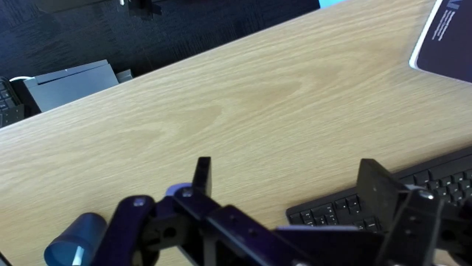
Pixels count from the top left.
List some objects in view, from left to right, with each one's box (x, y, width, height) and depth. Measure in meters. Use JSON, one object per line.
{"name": "dark blue cup", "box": [44, 213, 63, 53], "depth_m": 0.444}
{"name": "black keyboard", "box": [286, 146, 186, 86], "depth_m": 0.450}

